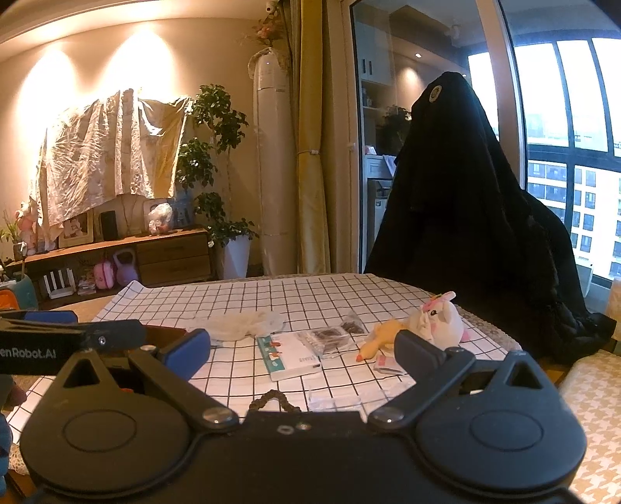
Estimate how far the spot at (112, 208) lies from the spot at (343, 94) in the physical scene. In m, please. Just the number.
1.82
the depth at the spot at (112, 208)? In m, please. Just the number.
1.78
hey which is further back, the spot at (288, 312) or the spot at (127, 263)
spot at (127, 263)
Measure how far the spot at (127, 263) and the spot at (464, 63) are from each other. In m, please. Just the number.
3.54
Has the spot at (342, 94) got more than 0.8 metres of space between it and the camera? Return a boolean.
True
Estimate the distance between the camera and the spot at (343, 94). In m, please. Just the number.
1.61
